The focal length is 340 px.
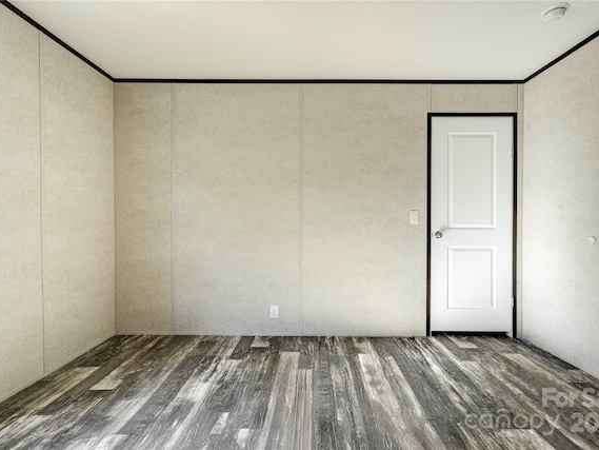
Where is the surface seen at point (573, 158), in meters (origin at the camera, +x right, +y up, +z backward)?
(2.20, 0.53, -2.64)

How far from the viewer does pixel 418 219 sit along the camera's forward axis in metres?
3.30

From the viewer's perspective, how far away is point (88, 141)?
3.08m

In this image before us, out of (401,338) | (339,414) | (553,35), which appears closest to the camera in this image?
(339,414)

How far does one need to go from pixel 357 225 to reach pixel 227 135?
1.55 metres

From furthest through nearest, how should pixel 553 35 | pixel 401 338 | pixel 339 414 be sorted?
pixel 401 338, pixel 553 35, pixel 339 414

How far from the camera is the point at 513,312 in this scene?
3.28 m

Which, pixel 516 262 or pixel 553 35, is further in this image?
pixel 516 262

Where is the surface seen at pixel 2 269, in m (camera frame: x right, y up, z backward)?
(-1.86, -0.28, -2.22)

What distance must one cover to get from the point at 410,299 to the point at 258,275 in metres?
1.52

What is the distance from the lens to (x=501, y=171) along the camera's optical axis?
3272 millimetres

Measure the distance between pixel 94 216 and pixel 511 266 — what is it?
3971 mm

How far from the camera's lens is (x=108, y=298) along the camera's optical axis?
3364mm

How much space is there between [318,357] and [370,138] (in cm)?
208

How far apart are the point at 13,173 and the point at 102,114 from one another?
119 centimetres

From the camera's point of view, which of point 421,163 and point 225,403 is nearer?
point 225,403

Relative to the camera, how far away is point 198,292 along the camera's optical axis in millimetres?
3397

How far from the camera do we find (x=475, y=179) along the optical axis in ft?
10.8

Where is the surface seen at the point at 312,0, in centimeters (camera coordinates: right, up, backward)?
(8, 142, -215)

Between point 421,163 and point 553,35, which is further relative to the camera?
point 421,163

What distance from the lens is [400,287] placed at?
131 inches

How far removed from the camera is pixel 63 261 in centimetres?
275

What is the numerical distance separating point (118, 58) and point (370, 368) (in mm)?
3329
